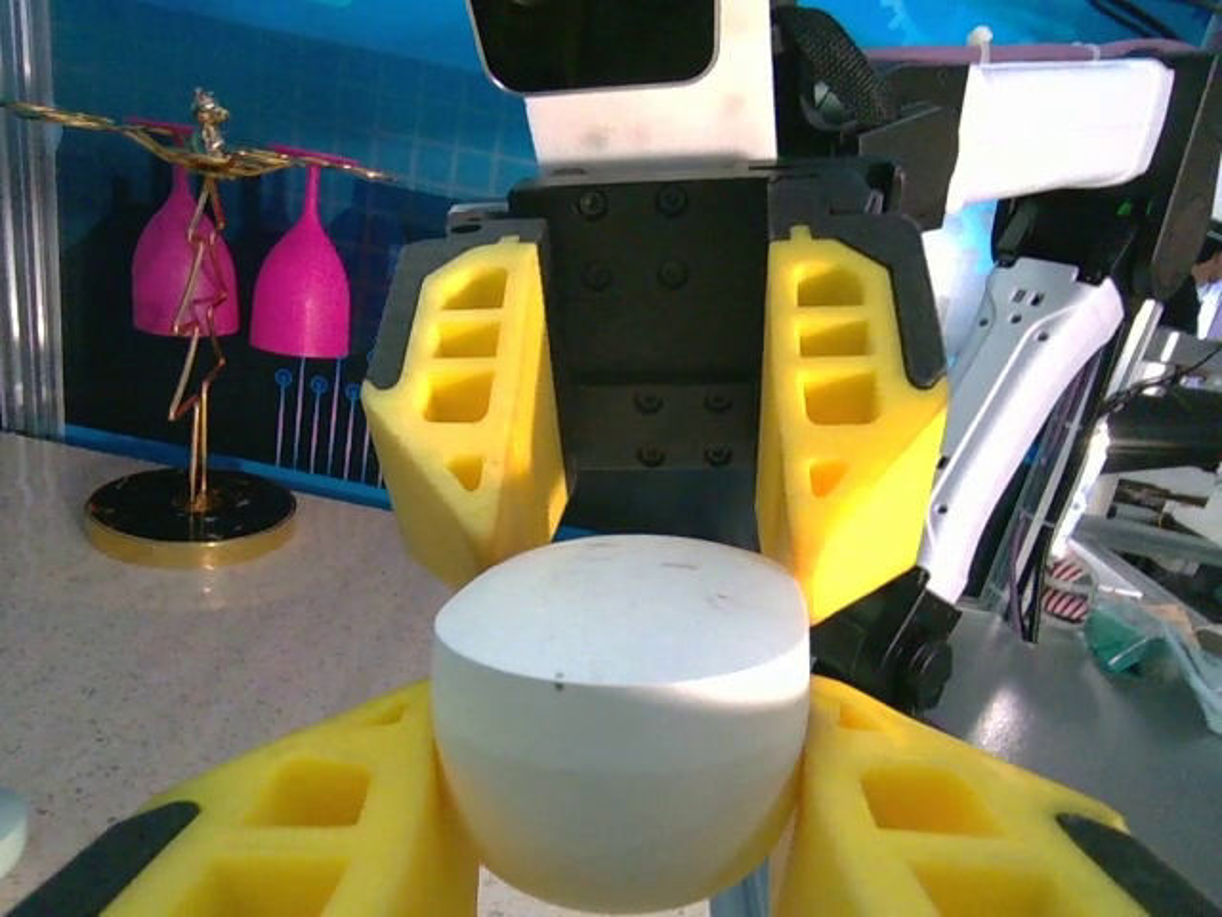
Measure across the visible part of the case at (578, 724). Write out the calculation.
True size ≈ 3.6 cm
Edges: (434, 724), (806, 724)
Apparent size = 806 − 434 = 372 px
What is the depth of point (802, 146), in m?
0.23
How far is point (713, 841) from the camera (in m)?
0.07
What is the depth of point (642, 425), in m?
0.17
